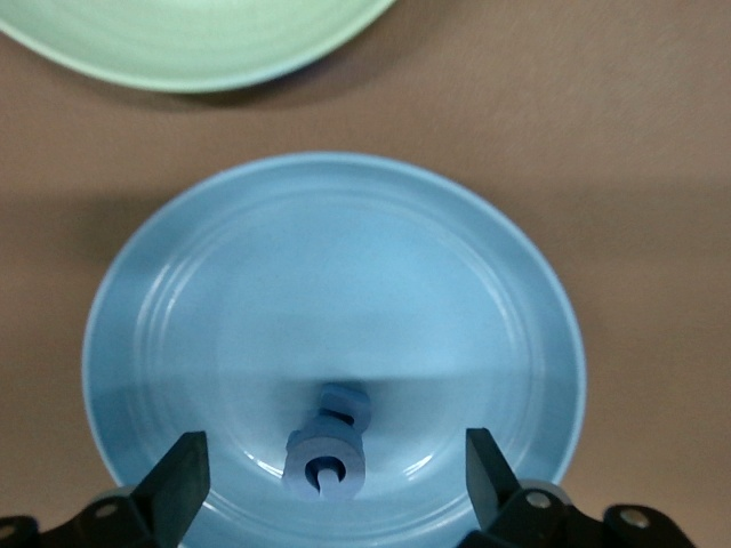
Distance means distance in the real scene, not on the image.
the spot at 404,363 to the spot at 29,201 dist: 17.0 cm
the spot at 404,363 depth estimate: 19.0 cm
camera-to-spot at 29,201 distance: 18.0 cm
the spot at 480,276 depth from viewpoint: 17.6 cm
